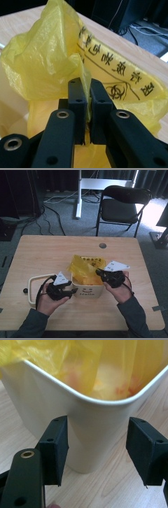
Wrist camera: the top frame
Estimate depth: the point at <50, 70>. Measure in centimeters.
11.7cm
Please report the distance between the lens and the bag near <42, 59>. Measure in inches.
4.5in
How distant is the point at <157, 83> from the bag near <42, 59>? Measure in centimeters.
10.8cm
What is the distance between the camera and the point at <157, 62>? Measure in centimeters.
45.4cm
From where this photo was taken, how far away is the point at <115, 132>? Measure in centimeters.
6.7cm
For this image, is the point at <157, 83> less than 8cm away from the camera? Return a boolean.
false
